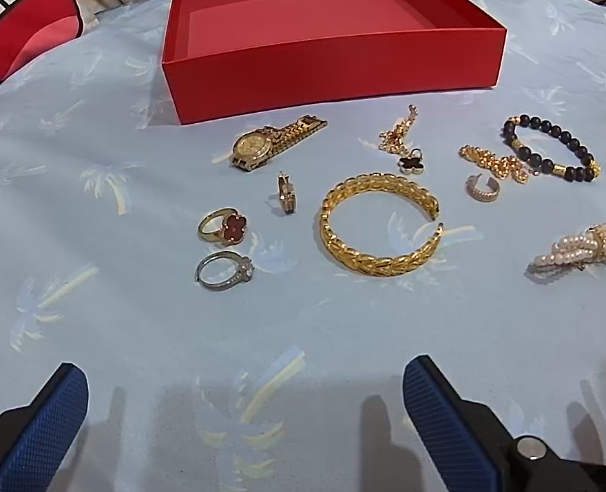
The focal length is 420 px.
How far is the spot at (570, 378) to the spot at (498, 478) in centimeters? Digits only.
9
What's the range from the camera to the spot at (134, 378) in centimeters? Digits only.
14
Can you measure the spot at (316, 95) to the spot at (493, 479) in centimeters? Digits only.
25
What's the depth of the spot at (493, 479) in this frame in centimeters? Digits only.
7
